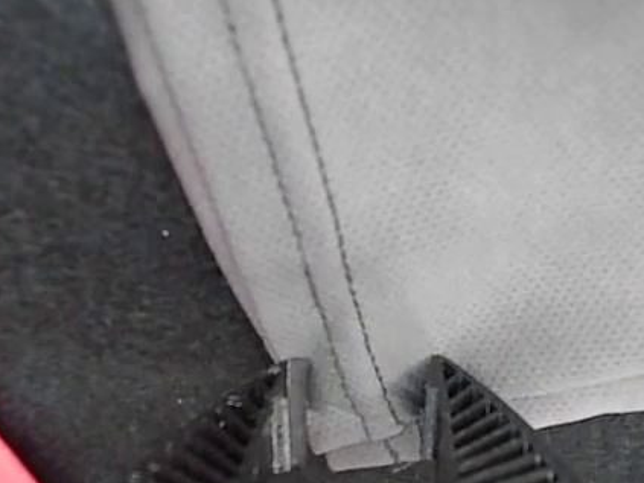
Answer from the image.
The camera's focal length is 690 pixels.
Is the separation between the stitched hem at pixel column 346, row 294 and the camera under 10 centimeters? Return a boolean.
false
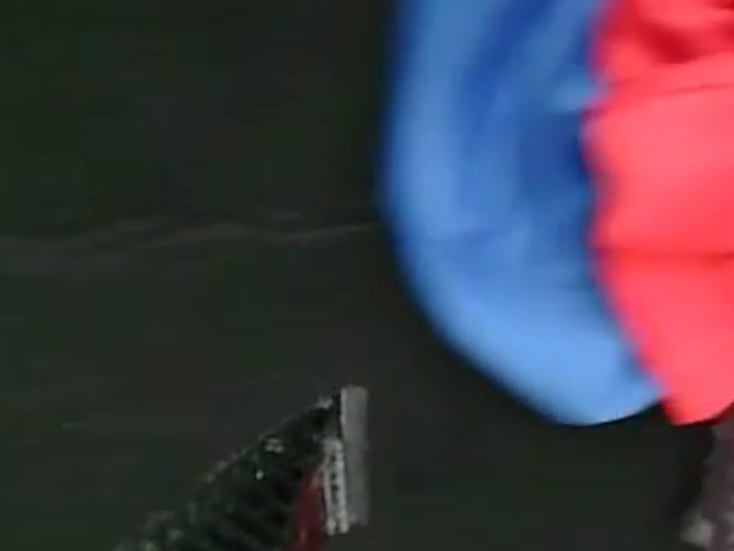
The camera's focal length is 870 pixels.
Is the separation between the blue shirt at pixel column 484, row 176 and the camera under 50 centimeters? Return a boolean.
true
